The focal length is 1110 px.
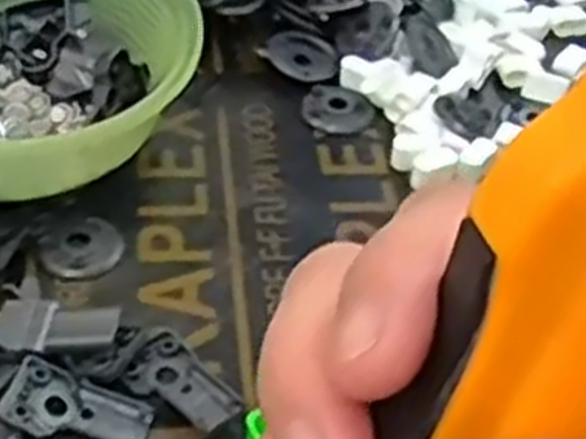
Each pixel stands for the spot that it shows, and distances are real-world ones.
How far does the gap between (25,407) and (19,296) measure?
0.053 metres

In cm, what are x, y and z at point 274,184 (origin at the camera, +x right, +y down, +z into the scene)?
(-1.0, -1.8, 57.9)

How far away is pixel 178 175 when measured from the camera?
583 millimetres

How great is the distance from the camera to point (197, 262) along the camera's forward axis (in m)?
0.538

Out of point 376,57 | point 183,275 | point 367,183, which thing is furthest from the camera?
point 376,57

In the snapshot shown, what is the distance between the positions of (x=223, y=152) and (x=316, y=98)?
7.0cm

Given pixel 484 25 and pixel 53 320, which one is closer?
pixel 53 320

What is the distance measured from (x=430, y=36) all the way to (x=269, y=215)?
0.175m

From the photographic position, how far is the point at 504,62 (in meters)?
0.670

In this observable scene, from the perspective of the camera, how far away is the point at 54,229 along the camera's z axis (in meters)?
0.536

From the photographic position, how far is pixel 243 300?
0.523 m

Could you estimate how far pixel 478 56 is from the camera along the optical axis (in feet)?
2.162

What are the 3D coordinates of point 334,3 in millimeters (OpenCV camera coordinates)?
(25, -130, 665)

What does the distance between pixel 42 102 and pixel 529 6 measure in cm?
31.3

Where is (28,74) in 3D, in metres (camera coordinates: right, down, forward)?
(-0.142, -0.078, 0.593)

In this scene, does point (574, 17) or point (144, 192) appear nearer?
point (144, 192)

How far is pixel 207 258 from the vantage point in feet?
1.769

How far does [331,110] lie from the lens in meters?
0.624

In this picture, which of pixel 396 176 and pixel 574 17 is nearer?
pixel 396 176

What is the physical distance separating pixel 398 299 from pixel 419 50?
0.515 meters

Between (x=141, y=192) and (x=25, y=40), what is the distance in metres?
0.112

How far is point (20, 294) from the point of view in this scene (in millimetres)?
491

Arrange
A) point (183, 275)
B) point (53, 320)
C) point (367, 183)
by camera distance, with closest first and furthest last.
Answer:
point (53, 320) < point (183, 275) < point (367, 183)
